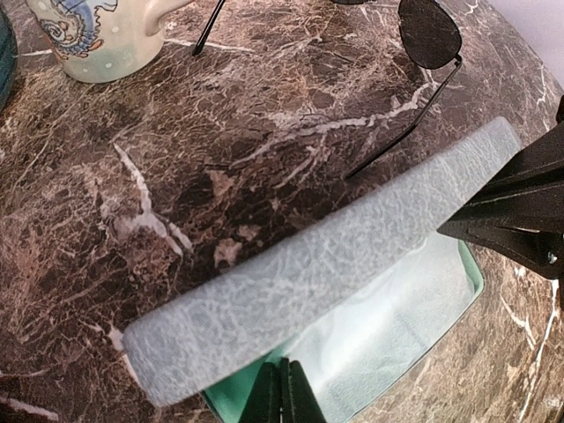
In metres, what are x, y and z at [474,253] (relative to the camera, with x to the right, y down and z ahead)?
(0.136, 0.028, 0.174)

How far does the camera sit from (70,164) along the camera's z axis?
134 mm

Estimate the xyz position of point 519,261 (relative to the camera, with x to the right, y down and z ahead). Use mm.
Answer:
(123, 24, 116)

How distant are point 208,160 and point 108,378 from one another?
119 mm

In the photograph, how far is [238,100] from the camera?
0.546 feet

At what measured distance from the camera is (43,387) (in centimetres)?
10.0

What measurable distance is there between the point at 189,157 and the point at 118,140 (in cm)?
4.1

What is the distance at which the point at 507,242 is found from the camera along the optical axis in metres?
0.12

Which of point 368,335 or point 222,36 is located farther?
point 222,36

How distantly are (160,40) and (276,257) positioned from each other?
170mm

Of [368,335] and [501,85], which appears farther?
[501,85]

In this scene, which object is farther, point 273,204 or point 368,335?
point 273,204

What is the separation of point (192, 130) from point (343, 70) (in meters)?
0.12

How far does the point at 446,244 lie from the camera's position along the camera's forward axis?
0.492 feet

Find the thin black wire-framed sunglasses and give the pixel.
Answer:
[429,35]

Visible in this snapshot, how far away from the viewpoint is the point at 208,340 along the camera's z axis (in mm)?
50

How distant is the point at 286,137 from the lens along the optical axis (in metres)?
0.17

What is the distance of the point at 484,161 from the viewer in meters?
0.08
